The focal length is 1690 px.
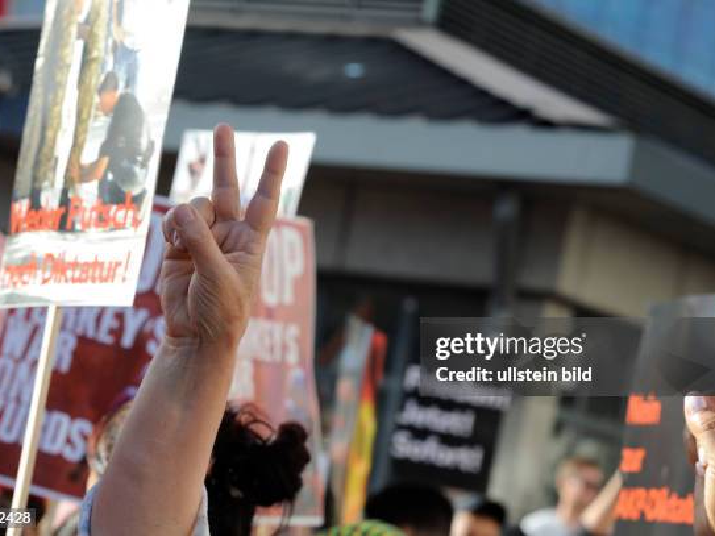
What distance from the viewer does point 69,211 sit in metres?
3.71

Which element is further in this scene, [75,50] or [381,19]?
[381,19]

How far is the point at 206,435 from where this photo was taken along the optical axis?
218cm

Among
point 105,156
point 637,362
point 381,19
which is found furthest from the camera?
point 381,19

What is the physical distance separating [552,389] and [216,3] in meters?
12.3

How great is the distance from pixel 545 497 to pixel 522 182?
2.84 metres

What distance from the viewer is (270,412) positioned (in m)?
5.61

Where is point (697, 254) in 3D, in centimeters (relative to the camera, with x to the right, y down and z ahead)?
(329, -13, 1635)

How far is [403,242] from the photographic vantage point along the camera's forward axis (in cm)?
1598

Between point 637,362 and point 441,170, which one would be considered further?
point 441,170

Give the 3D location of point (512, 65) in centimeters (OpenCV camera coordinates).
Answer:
(128, -167, 1390)

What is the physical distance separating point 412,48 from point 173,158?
2.44 m

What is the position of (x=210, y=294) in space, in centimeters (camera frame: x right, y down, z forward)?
(-19, 3, 222)

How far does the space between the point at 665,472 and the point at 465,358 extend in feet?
6.76

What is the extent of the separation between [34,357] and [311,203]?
1024 centimetres

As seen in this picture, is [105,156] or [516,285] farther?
[516,285]

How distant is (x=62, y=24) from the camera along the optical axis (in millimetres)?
3963

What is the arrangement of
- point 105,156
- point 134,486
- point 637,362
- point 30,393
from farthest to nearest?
point 30,393
point 105,156
point 637,362
point 134,486

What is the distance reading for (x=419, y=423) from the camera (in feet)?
32.1

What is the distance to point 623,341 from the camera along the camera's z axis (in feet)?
8.11

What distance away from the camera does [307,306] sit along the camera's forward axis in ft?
19.4

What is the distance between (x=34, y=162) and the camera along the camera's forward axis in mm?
3912

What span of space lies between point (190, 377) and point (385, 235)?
45.4 ft
